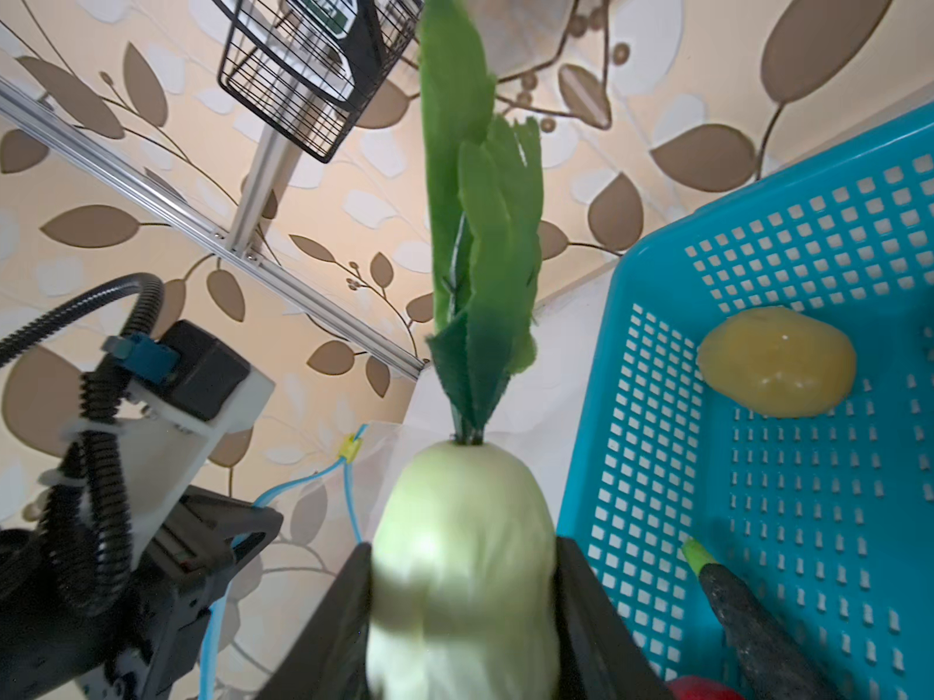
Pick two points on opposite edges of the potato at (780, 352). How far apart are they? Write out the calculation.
Actual span ~ 6.5 cm
Edges: (757, 412), (797, 312)
Span in pixels = sqrt((797 - 757)**2 + (412 - 312)**2) = 108 px
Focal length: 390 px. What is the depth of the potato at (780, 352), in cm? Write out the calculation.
Depth = focal length * actual span / span in pixels = 390 * 6.5 / 108 = 23.5 cm
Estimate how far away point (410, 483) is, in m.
0.084
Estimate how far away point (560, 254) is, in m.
0.557
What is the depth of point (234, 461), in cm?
64.9
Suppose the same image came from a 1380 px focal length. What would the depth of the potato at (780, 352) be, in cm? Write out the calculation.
Depth = focal length * actual span / span in pixels = 1380 * 6.5 / 108 = 83.1 cm
